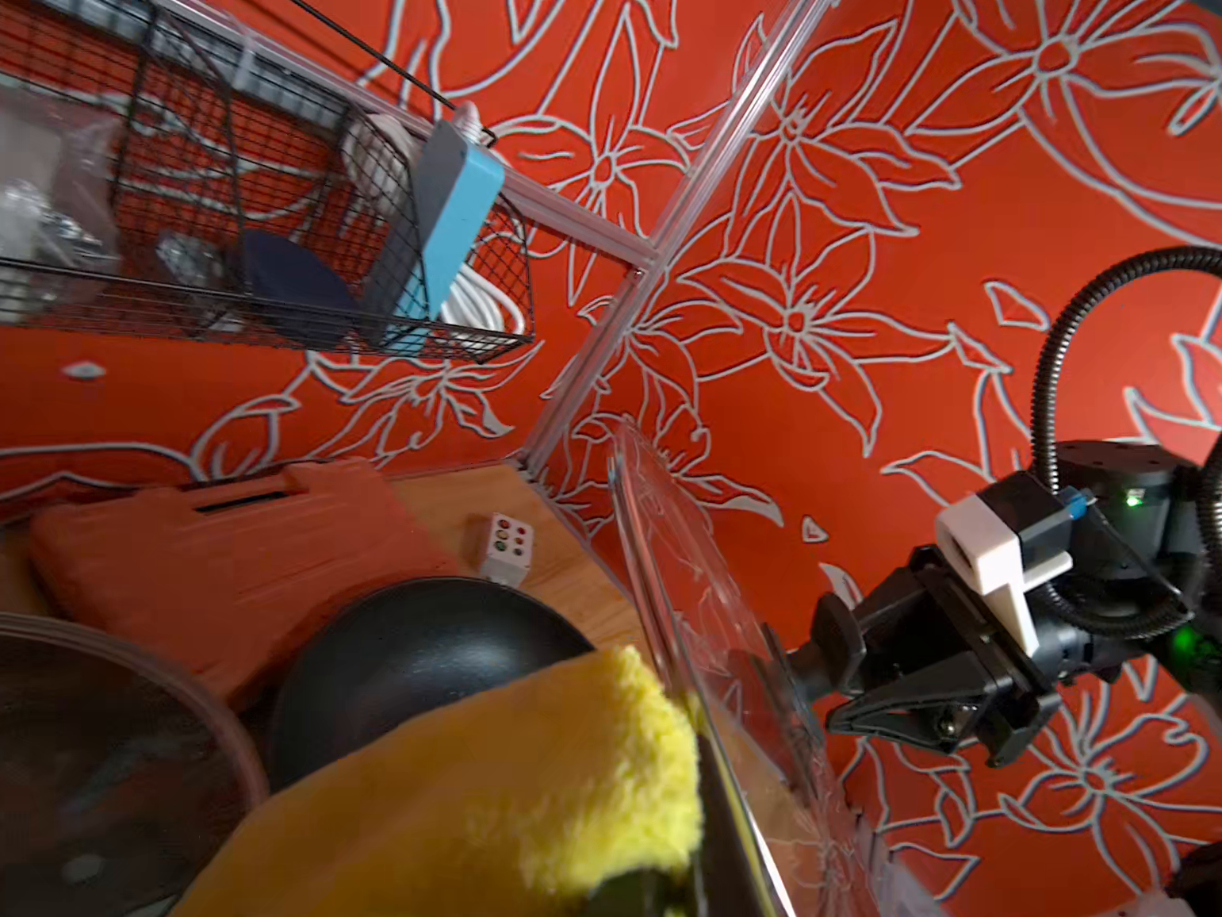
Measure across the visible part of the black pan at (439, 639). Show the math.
True span ≈ 24.4 cm
Edges: (272, 715), (533, 598)
Span in the image = √((533 − 272)² + (715 − 598)²) = 286 px
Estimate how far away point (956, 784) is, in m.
0.729
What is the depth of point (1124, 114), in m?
0.579
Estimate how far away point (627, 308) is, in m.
0.855
